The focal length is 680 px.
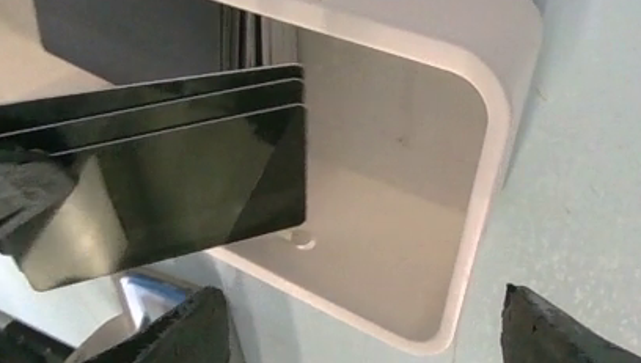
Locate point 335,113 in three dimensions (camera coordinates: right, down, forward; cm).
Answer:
(0.6, -2.4, 24.1)

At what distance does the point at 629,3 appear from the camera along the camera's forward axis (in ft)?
0.573

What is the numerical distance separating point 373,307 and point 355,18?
90mm

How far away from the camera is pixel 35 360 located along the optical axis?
528 millimetres

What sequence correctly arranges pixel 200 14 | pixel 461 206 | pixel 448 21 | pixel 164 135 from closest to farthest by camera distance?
pixel 448 21 → pixel 164 135 → pixel 200 14 → pixel 461 206

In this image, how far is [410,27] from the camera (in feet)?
0.475

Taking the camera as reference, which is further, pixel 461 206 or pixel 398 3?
pixel 461 206

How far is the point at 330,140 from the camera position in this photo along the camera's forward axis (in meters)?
0.249

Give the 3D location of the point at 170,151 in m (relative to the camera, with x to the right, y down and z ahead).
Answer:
(-0.040, -0.008, 0.184)

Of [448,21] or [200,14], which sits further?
[200,14]

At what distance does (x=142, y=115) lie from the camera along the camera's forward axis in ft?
0.583

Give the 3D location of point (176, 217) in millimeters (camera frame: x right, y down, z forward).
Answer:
(-40, 10, 194)

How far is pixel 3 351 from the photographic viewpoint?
0.550 meters

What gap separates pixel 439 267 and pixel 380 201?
0.123ft

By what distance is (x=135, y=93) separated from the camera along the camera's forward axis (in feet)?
0.582

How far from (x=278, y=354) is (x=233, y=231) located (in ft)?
0.548

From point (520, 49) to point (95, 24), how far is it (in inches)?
5.83

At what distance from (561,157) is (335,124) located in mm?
80

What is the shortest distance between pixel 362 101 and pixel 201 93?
0.222 feet

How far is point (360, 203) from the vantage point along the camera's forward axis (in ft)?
0.780

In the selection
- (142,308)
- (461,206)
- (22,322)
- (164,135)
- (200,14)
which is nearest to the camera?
(164,135)

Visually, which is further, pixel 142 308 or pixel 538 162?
pixel 142 308

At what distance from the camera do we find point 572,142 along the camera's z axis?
203mm
